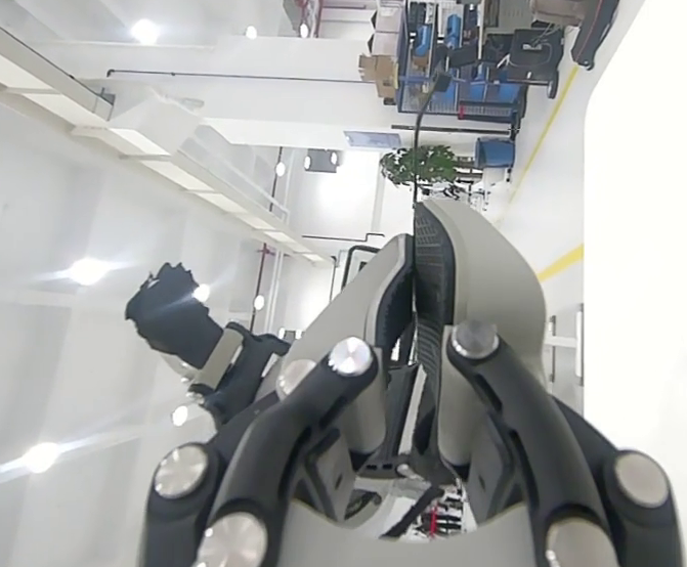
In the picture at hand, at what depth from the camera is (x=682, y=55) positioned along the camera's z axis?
385mm

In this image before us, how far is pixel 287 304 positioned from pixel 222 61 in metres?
3.96

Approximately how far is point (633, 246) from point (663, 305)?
0.341 feet

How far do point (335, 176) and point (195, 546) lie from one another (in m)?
7.64

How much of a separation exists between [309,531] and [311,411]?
0.02 meters

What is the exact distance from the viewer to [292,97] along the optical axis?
16.883ft

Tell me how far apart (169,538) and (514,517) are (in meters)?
0.05

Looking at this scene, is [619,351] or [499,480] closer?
[499,480]

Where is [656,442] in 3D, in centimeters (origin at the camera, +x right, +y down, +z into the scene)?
(30.8, 15.4, 42.2)

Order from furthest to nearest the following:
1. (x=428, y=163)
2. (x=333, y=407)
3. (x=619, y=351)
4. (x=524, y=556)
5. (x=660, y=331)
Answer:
(x=428, y=163) → (x=619, y=351) → (x=660, y=331) → (x=333, y=407) → (x=524, y=556)

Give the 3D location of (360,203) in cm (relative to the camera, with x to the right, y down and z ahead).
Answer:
(35.5, -135.8, 738.9)

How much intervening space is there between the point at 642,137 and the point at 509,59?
3.87m

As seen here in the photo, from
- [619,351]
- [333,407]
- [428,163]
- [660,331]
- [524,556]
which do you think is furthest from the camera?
[428,163]

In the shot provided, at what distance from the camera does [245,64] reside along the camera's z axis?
206.41 inches

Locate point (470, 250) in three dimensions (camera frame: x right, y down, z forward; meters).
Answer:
(0.030, -0.008, 0.100)

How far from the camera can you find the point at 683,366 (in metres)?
0.38

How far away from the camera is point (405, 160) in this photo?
19.353ft

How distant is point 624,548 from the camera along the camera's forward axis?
0.07m

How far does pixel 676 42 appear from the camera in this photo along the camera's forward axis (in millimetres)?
401

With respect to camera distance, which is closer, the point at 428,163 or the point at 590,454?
the point at 590,454

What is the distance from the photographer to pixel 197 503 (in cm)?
7.8

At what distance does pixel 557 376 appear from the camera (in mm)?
3136

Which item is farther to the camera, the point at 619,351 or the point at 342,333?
the point at 619,351
